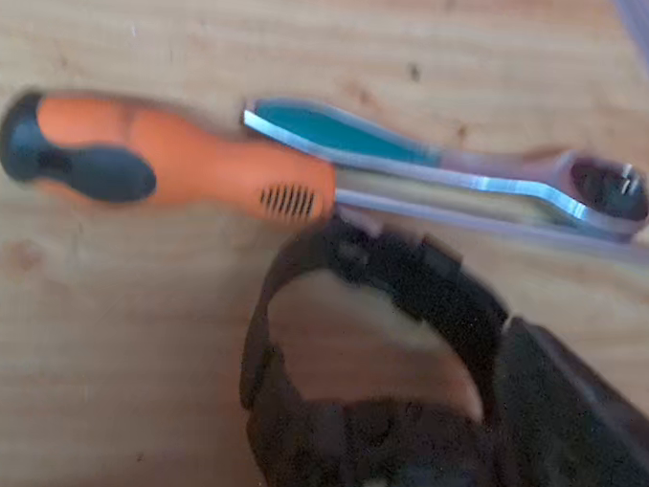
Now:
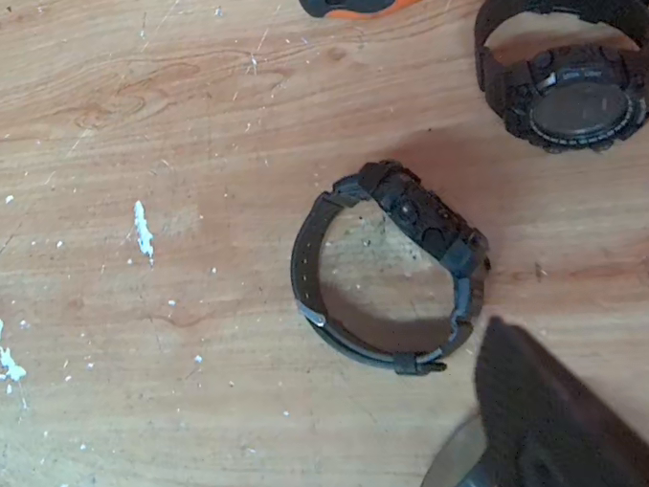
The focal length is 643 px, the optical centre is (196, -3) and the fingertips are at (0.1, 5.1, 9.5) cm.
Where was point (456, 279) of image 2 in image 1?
out of view
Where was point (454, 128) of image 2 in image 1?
[179, 464]
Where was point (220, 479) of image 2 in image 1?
out of view
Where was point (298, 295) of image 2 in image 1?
out of view
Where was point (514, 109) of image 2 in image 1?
out of view
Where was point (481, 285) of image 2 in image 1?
out of view
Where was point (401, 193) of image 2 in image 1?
out of view
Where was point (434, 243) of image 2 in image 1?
out of view
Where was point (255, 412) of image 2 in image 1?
out of view
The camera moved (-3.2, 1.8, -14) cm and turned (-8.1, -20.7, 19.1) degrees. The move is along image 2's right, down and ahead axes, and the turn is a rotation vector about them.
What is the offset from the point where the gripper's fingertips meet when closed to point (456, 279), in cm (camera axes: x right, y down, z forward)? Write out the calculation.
In image 1: out of view, so can't triangulate
Depth by eye ≈ 24.5 cm
Right of the camera ≈ 9.9 cm
Down from the camera ≈ 10.0 cm
From the fingertips = (right, down, depth) - fingertips = (9.9, 10.0, 24.5) - (0.1, 5.1, 9.5) = (9.8, 4.9, 15.0) cm
Between the fingers? no
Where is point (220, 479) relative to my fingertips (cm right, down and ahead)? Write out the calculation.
In image 1: out of view, so can't triangulate
Depth by eye ≈ 27.0 cm
Right of the camera ≈ 1.0 cm
Down from the camera ≈ 18.9 cm
From the fingertips = (right, down, depth) - fingertips = (1.0, 18.9, 27.0) - (0.1, 5.1, 9.5) = (0.9, 13.8, 17.5) cm
Between the fingers? no
